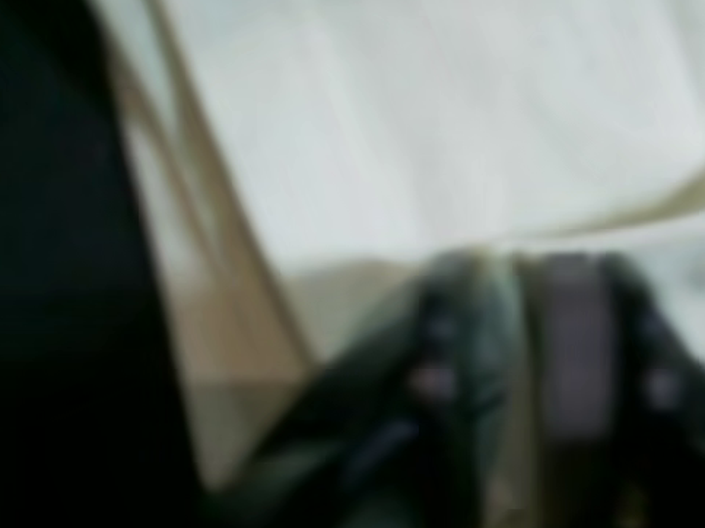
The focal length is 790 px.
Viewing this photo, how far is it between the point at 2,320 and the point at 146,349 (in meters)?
0.023

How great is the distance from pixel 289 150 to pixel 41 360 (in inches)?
2.05

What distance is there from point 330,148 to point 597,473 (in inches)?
2.50

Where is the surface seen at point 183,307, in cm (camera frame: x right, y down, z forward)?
(-2.5, 0.7, 13.2)

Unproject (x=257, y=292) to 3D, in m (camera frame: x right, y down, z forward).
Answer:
(-0.014, 0.005, 0.129)

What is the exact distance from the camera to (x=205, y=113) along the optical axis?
12.9 centimetres

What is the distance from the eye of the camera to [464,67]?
0.399 ft

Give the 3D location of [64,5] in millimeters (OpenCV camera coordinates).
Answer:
(-41, -38, 134)

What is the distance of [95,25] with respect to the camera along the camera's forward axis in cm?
13.3

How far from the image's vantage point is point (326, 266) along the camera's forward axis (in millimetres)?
126

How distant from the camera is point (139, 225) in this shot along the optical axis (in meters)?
0.134

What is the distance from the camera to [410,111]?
4.85 inches

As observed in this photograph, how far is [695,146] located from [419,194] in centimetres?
4.3

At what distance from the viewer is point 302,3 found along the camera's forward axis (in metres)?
0.125

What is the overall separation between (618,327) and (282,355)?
5.7 centimetres

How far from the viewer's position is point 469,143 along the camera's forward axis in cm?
12.2

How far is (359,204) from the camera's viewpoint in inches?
4.92
